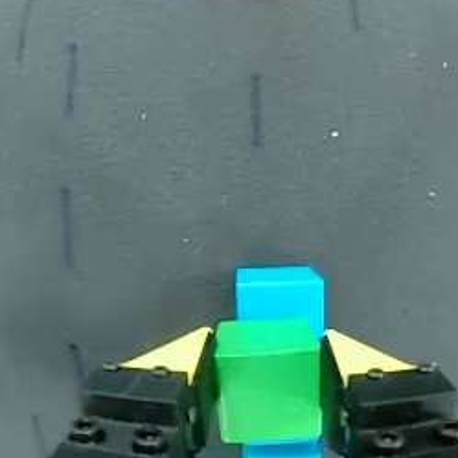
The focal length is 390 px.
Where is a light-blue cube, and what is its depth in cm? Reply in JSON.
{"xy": [269, 291], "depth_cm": 12.8}
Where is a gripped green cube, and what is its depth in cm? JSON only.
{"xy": [269, 359], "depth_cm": 9.8}
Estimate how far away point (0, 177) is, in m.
0.151
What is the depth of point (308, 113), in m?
0.162
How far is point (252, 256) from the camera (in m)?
0.158
